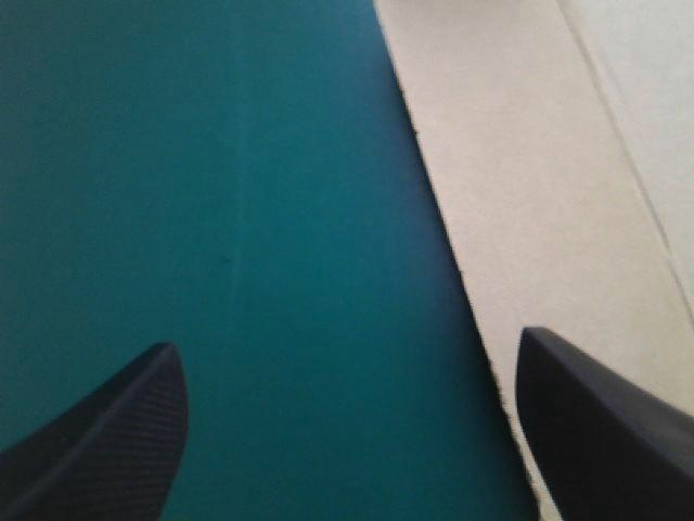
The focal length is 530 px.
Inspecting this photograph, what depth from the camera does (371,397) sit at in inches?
10.91

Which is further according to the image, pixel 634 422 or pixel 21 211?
pixel 21 211

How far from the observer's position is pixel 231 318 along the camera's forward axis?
0.993 feet

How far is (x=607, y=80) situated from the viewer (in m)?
0.275

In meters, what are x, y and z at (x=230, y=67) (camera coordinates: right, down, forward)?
(-0.068, -0.101, 0.329)

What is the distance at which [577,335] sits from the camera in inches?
10.19

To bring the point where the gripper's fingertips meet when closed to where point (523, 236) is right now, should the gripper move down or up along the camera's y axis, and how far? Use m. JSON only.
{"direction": "up", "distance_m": 0.030}

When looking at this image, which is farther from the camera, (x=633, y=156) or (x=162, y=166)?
(x=162, y=166)

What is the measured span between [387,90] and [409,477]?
204 mm

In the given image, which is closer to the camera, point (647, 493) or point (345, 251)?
point (647, 493)

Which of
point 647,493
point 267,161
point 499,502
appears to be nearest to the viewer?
point 647,493

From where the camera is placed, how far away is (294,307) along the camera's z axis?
11.62 inches

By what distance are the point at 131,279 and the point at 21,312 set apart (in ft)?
0.255

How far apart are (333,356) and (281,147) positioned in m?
0.123

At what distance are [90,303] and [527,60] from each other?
0.939 ft

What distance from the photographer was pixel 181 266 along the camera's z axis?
0.315 meters

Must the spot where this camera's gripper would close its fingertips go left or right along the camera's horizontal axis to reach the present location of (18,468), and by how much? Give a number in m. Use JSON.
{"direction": "left", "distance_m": 0.045}

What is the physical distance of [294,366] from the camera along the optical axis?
0.290 m

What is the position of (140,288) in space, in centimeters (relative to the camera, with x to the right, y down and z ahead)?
(-12.0, 3.2, 32.0)

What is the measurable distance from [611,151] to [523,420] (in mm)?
197

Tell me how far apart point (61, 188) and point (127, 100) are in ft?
0.230

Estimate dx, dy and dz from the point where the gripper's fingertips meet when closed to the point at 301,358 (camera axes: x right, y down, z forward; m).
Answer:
(-0.024, 0.036, 0.169)

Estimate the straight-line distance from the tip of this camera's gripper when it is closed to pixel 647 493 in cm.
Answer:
6.2

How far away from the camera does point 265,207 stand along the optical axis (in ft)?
1.013

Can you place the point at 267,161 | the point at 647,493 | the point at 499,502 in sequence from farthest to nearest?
the point at 267,161
the point at 499,502
the point at 647,493

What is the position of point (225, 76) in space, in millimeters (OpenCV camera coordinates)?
(-72, -96, 329)

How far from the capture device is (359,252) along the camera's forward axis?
291 mm
